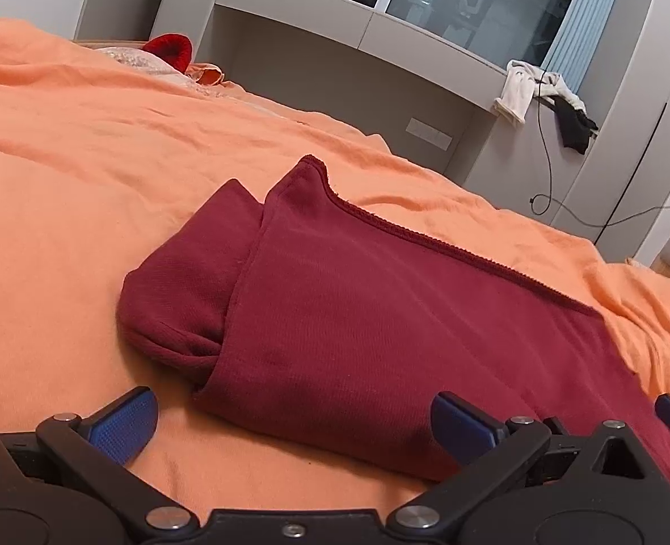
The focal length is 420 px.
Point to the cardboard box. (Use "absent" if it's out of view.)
absent

What depth would a depth sensor at the camera report for point x=602, y=27?
~1736 millimeters

For this image, determine the depth of the dark red garment @ x=362, y=310. (Use "absent" if it's out of view.)
~205 millimeters

